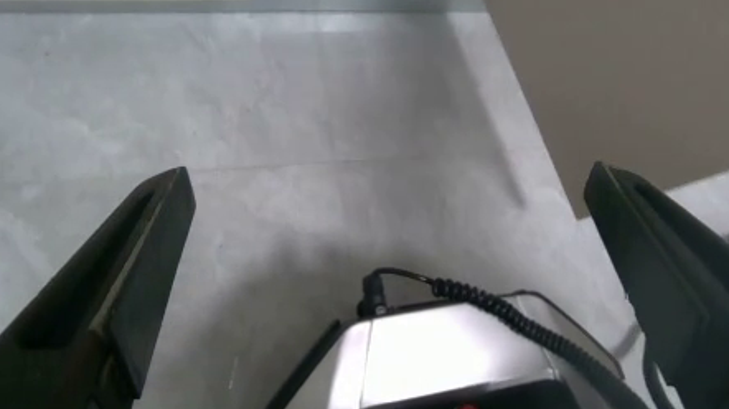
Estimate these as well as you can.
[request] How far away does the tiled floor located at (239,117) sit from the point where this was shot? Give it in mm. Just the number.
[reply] 850
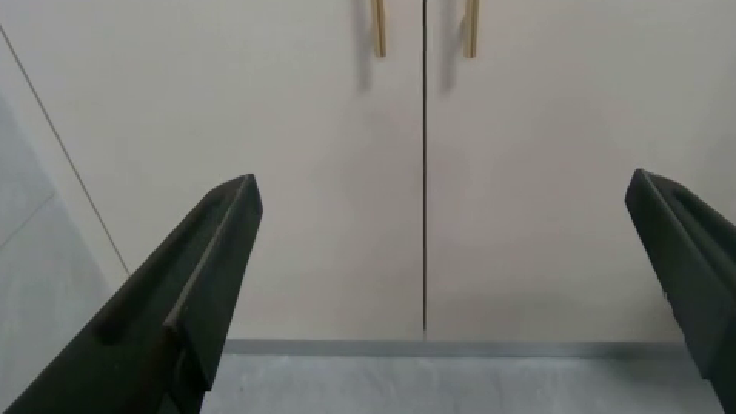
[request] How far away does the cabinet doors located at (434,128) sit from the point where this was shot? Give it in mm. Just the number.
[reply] 526
